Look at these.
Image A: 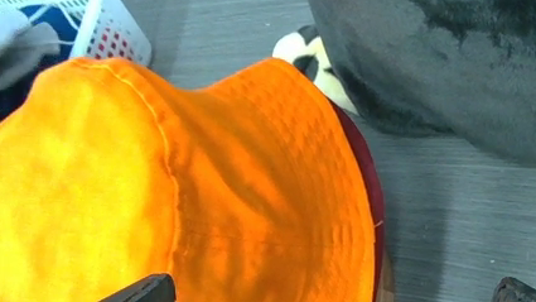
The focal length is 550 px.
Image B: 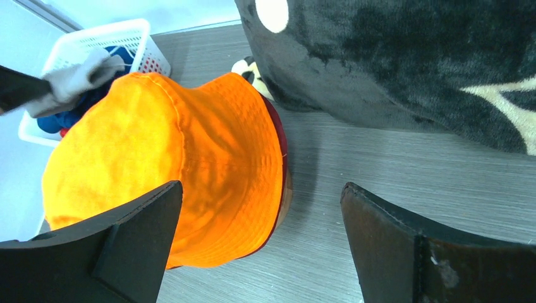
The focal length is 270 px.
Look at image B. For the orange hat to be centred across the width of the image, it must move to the right.
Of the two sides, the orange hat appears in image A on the left.
